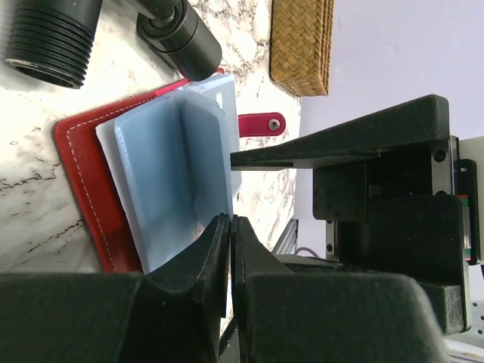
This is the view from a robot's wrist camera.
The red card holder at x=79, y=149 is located 0.075 m from the end effector's fingertips.
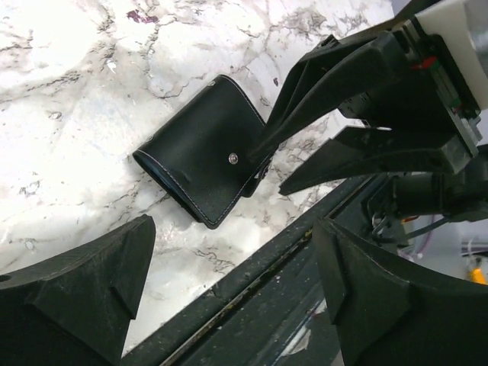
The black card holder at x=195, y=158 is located 0.080 m from the end effector's fingertips.
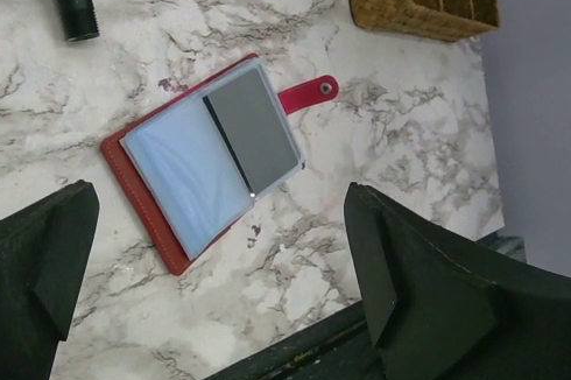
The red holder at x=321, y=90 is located 0.251 m from the end effector's fingertips.
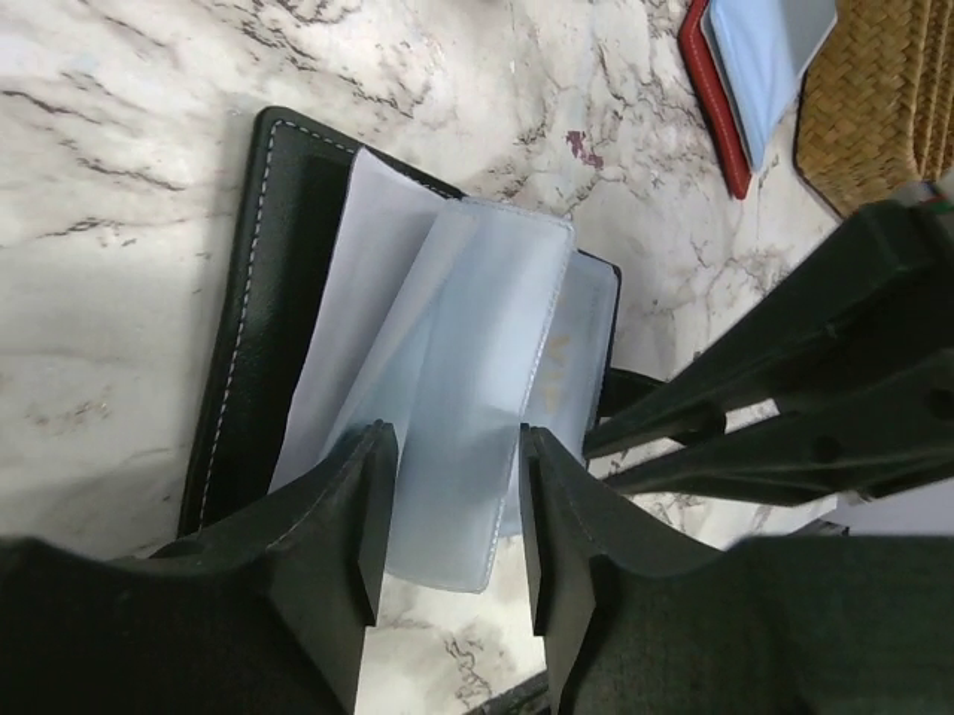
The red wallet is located 0.217 m from the end effector's fingertips.
